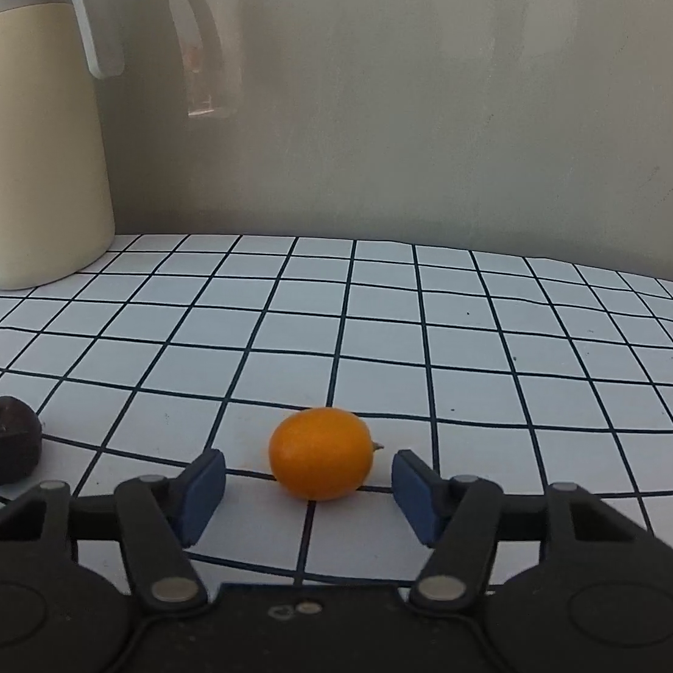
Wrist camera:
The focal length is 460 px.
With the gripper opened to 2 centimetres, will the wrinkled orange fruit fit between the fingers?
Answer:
no
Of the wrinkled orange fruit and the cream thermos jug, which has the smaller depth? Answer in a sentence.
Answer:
The wrinkled orange fruit is closest.
